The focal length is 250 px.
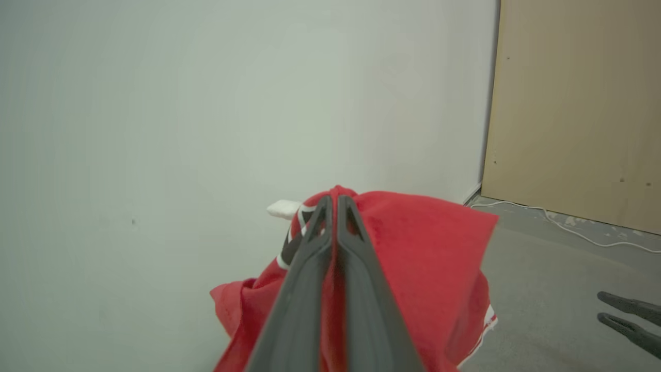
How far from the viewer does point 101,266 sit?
0.322 meters

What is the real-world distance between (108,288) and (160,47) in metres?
0.333

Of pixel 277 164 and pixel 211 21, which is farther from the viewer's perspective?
pixel 277 164

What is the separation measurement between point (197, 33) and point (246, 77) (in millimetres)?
88

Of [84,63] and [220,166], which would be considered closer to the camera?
[84,63]

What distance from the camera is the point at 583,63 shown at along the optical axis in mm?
868

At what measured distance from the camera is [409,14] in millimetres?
662

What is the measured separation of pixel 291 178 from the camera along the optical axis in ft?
1.719

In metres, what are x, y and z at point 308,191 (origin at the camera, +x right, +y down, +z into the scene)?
(-0.045, 0.030, 0.557)

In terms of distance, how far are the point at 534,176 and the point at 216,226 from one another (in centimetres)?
129.7

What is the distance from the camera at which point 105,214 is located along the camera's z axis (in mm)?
318

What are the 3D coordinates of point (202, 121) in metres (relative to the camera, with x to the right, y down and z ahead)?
(-0.194, -0.086, 0.385)

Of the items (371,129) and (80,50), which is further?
(371,129)

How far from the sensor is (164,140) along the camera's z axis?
13.98 inches

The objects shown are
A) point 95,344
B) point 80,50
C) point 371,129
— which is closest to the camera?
point 80,50

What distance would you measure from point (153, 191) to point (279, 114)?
0.240 m

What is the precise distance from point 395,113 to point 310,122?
29.7 centimetres

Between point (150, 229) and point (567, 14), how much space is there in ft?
4.569

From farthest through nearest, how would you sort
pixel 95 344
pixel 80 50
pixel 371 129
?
pixel 371 129, pixel 95 344, pixel 80 50

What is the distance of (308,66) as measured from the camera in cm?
48.1

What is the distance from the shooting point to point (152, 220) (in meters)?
0.358

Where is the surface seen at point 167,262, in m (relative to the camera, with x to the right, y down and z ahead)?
(-0.246, 0.130, 0.380)

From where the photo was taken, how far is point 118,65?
0.303m
